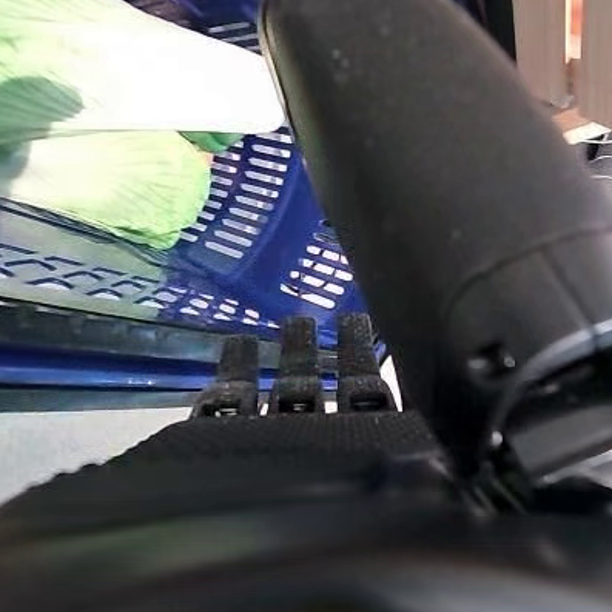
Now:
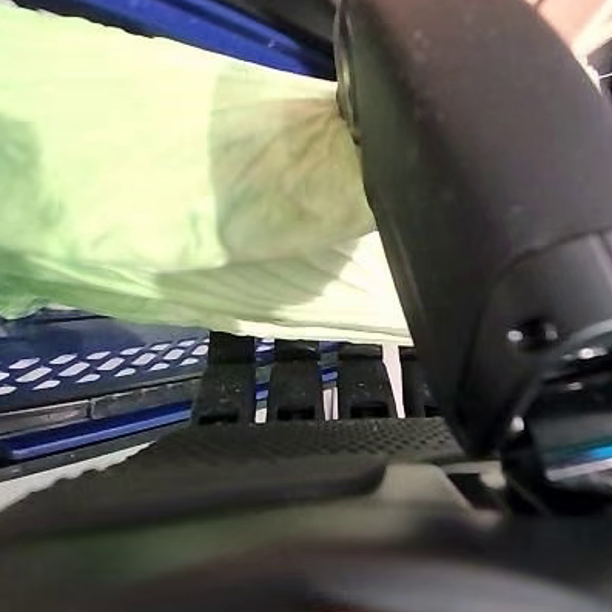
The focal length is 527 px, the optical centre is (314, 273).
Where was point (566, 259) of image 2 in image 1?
moved
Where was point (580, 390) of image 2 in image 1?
on the gripper
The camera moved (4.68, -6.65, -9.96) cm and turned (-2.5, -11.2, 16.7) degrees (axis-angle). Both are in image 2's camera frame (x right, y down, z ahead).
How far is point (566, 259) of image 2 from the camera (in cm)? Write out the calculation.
Same point in image 1: it moved, so can't triangulate
Estimated depth ≈ 5.0 cm
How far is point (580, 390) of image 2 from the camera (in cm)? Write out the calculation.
Same point in image 1: it moves with the camera, so can't triangulate
Estimated depth ≈ 5.8 cm
